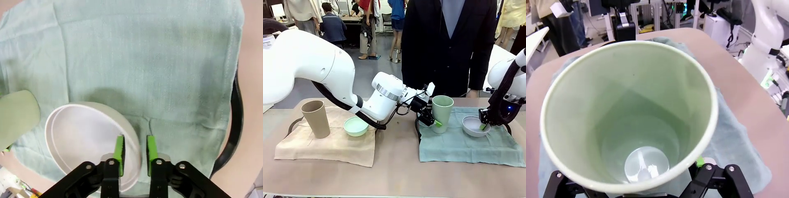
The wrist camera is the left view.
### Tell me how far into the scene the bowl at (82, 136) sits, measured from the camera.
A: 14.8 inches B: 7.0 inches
B: 7.0 inches

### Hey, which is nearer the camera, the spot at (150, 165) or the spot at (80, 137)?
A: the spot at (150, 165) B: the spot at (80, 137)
A: the spot at (150, 165)

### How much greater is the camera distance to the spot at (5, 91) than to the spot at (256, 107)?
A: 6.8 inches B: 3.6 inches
B: 3.6 inches

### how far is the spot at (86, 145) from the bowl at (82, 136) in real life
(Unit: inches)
0.5 inches

